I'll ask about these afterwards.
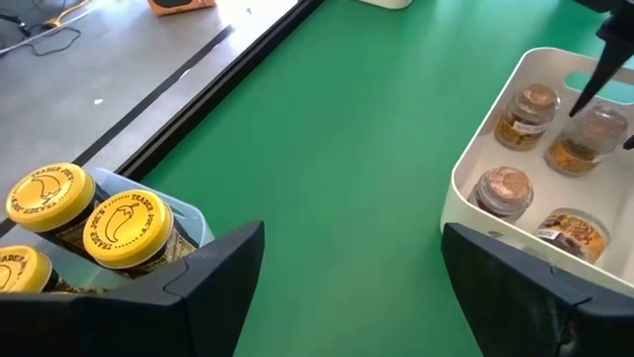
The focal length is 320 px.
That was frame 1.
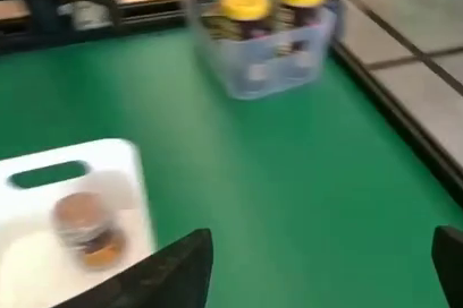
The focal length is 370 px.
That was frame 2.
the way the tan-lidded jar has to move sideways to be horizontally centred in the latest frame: right.
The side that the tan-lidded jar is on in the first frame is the right.
